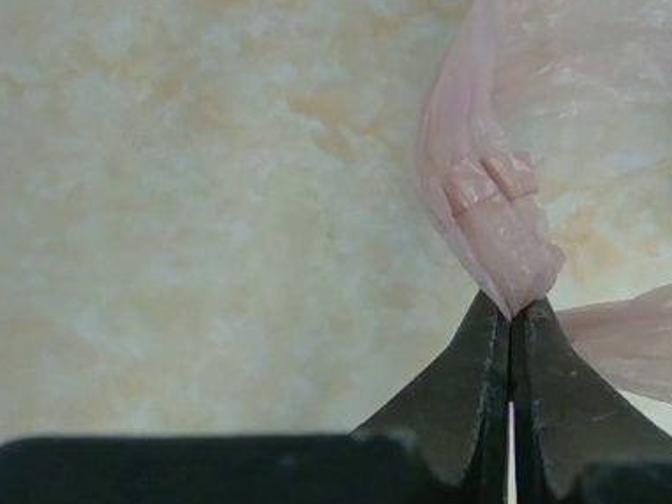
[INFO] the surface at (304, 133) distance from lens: 0.44 m
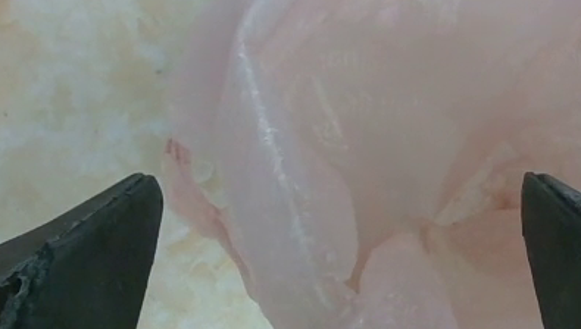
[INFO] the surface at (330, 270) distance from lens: 0.19 m
